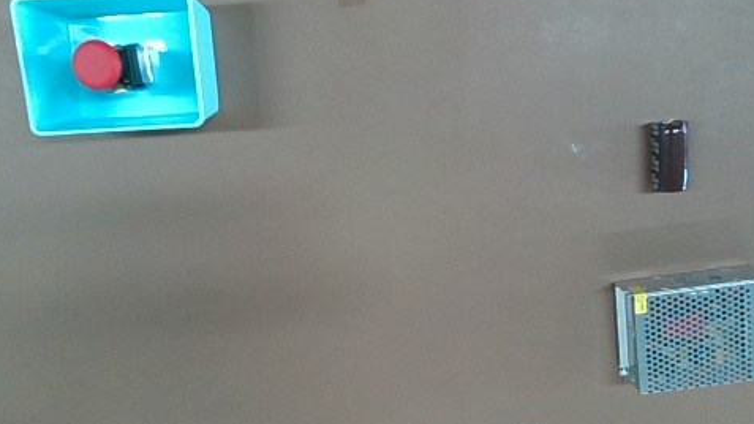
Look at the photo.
Splitting the image down the middle and listing items per half, on which half's list, left or right, does the red button located at (97,65) not appear?

right

Which side of centre would the red button located at (97,65) appear on in a copy of this photo wrongly mirrored left-to-right twice, left or right?

left

